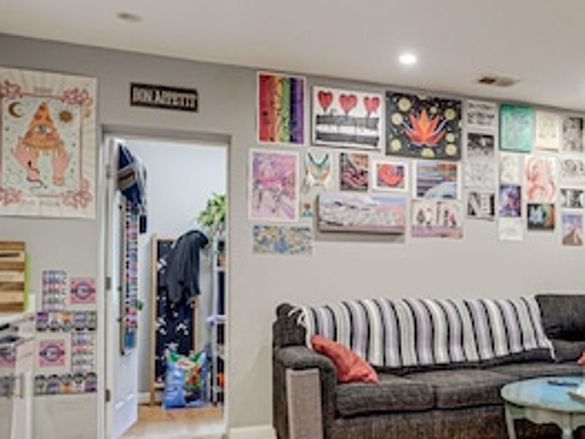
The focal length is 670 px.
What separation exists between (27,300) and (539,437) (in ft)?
10.7

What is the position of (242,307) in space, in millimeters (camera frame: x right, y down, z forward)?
(-296, 591, 4667)

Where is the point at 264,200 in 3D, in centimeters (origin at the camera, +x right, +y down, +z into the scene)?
(-15, -12, 473)

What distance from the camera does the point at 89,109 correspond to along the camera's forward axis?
4.61 m

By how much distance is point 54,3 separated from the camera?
3939 millimetres

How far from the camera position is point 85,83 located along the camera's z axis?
182 inches

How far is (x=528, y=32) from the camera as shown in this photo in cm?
373

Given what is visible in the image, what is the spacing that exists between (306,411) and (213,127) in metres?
2.03

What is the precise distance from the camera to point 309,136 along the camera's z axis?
4.81 m

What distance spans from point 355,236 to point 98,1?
213 centimetres

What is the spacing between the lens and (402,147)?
4.94 metres

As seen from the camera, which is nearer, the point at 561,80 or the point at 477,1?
the point at 477,1

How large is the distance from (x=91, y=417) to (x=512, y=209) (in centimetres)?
326

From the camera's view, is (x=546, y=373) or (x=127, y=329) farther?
(x=127, y=329)

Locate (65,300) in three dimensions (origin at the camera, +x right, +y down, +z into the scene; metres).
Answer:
(-1.32, 0.51, 4.53)

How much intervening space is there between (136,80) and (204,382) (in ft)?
9.05

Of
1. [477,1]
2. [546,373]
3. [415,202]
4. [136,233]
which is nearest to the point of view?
[477,1]

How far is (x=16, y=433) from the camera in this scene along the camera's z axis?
3.93 metres

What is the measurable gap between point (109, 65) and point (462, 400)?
3.01 meters

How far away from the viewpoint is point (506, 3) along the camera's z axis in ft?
11.1

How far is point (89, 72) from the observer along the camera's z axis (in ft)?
15.2

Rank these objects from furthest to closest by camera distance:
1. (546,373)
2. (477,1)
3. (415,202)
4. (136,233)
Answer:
(136,233)
(415,202)
(546,373)
(477,1)
